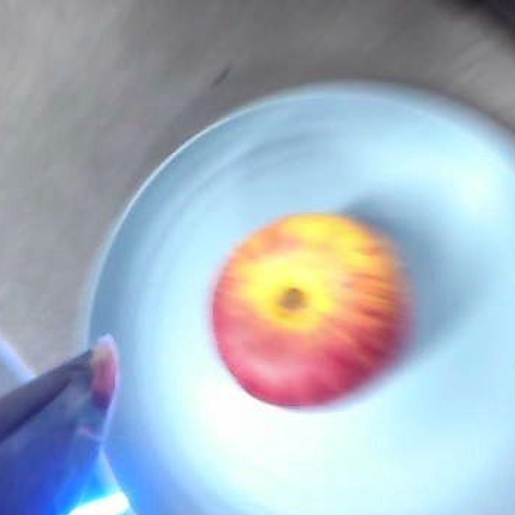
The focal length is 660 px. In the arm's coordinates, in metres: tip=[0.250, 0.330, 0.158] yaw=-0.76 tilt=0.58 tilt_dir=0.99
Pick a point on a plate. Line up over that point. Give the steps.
Plate: pixel (489, 252)
Where the gripper would land: (347, 363)
Gap right in the picture ~ 0.053 m
Gap up in the picture ~ 0.045 m
Picture right, in the arm's axes = (cos(yaw), sin(yaw)) = (cos(-0.76), sin(-0.76)) = (0.725, -0.689)
Picture up, in the arm's axes = (-sin(yaw), cos(yaw)) = (0.689, 0.725)
Move = gap right * picture right + gap up * picture up = 0.053 * (0.725, -0.689) + 0.045 * (0.689, 0.725) = (0.069, -0.004) m
Goal = tip + move = (0.250, 0.330) + (0.069, -0.004) = (0.319, 0.326) m
Length of the move = sqrt(0.069**2 + (-0.004)**2) = 0.069 m
Lined up to begin with (within 0.02 m)? 0.069 >= 0.02, so no
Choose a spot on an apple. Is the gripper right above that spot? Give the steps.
Apple: pixel (309, 306)
Where the gripper would land: (347, 363)
Gap right in the picture ~ -0.012 m
Gap up in the picture ~ 0.017 m
Picture right, in the arm's axes = (cos(yaw), sin(yaw)) = (cos(-0.76), sin(-0.76)) = (0.725, -0.689)
Picture up, in the arm's axes = (-sin(yaw), cos(yaw)) = (0.689, 0.725)
Move = gap right * picture right + gap up * picture up = -0.012 * (0.725, -0.689) + 0.017 * (0.689, 0.725) = (0.003, 0.021) m
Goal = tip + move = (0.250, 0.330) + (0.003, 0.021) = (0.253, 0.351) m
Length of the move = sqrt(0.003**2 + 0.021**2) = 0.021 m
Lined up (within 0.02 m)? 0.021 >= 0.02, so no
